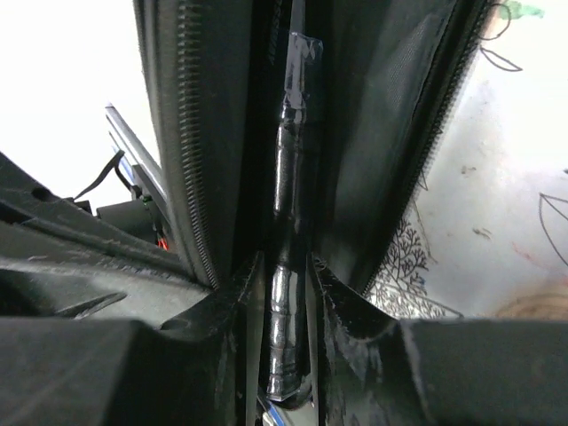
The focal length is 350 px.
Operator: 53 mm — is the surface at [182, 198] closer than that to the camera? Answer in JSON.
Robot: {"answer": false}
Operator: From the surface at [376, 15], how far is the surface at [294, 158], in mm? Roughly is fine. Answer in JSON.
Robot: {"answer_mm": 50}
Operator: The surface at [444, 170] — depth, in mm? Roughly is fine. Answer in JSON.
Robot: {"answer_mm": 104}
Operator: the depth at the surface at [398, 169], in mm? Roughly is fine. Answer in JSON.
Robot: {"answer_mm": 113}
